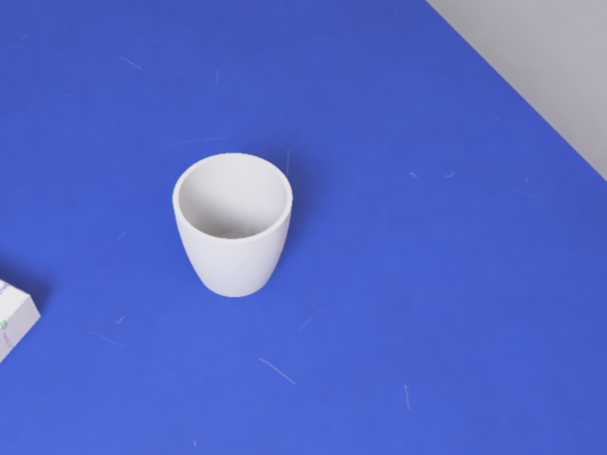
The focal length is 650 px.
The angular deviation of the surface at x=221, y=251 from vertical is 2°.
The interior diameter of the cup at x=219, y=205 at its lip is 43 millimeters.
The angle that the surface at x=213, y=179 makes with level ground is 87°.
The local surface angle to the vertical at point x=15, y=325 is 0°.
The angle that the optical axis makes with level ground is 52°.
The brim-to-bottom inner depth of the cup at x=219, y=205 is 45 millimeters.
